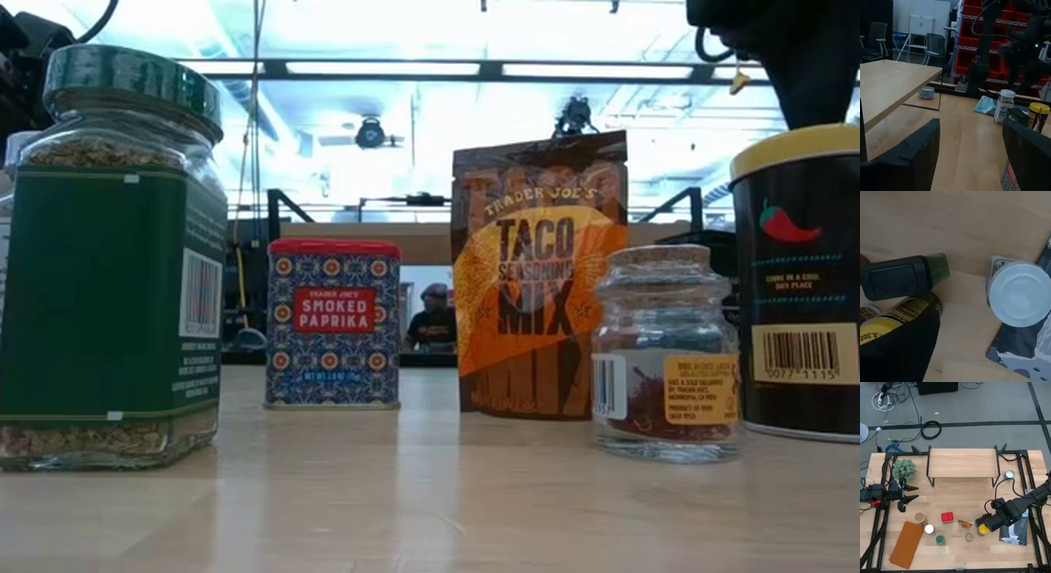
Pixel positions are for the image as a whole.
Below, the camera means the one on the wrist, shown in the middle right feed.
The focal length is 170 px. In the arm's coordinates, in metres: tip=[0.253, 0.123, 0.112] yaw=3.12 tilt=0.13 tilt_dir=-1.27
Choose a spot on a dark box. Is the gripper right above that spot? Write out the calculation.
Dark box: at (901, 275)
Going straight down, the gripper lands at: (997, 311)
Gap right in the picture ≈ -0.077 m
Gap up in the picture ≈ 0.020 m
Picture right, in the arm's axes = (cos(yaw), sin(yaw)) = (cos(3.12), sin(3.12)) = (-1.000, 0.022)
Picture up, in the arm's axes = (-sin(yaw), cos(yaw)) = (-0.022, -1.000)
Move = gap right * picture right + gap up * picture up = -0.077 * (-1.000, 0.022) + 0.020 * (-0.022, -1.000) = (0.077, -0.022) m
Target = tip + move = (0.253, 0.123) + (0.077, -0.022) = (0.330, 0.101) m
Distance to move = sqrt(0.077^2 + (-0.022)^2) = 0.080 m
Lined up (within 0.02 m)? 0.080 >= 0.02, so no
